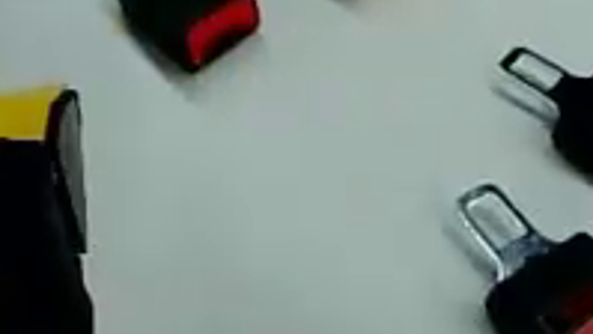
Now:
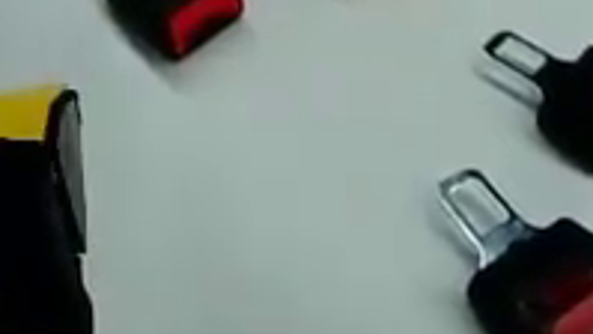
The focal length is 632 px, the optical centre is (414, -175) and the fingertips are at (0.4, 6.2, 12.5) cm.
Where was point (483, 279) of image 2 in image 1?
[501, 292]
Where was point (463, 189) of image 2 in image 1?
[481, 204]
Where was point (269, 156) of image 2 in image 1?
[287, 168]
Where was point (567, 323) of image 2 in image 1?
out of view
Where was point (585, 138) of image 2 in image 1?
out of view
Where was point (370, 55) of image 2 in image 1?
[386, 68]
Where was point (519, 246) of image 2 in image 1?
[537, 259]
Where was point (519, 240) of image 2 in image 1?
[537, 254]
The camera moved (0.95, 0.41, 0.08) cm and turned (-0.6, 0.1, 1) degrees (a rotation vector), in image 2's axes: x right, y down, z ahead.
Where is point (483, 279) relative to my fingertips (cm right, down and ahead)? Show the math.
In image 1: (501, 292)
Lens distortion: too large to triangulate
Depth by eye ≈ 18.2 cm
Right of the camera ≈ 2.4 cm
Down from the camera ≈ 16.2 cm
Offset = (right, down, depth) - fingertips = (2.4, 16.2, 18.2) - (0.4, 6.2, 12.5) = (2.0, 10.0, 5.7) cm
Would the fingertips close on that exact spot? no
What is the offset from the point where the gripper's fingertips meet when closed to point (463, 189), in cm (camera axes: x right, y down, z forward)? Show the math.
In image 1: (481, 204)
Lens distortion: too large to triangulate
Depth by eye ≈ 23.6 cm
Right of the camera ≈ 2.1 cm
Down from the camera ≈ 15.5 cm
Offset = (right, down, depth) - fingertips = (2.1, 15.5, 23.6) - (0.4, 6.2, 12.5) = (1.7, 9.3, 11.1) cm
Would the fingertips close on that exact spot? no
